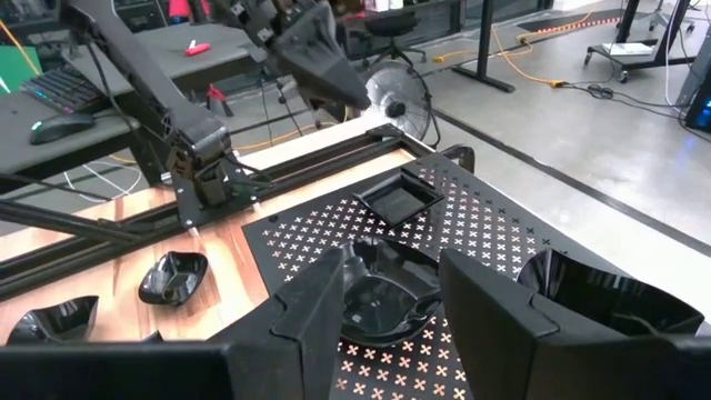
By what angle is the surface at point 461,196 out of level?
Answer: 3 degrees
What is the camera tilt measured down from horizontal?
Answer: 38 degrees
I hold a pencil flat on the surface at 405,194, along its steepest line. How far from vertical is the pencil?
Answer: 88 degrees
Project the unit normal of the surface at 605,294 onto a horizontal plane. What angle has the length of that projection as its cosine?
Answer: 25 degrees
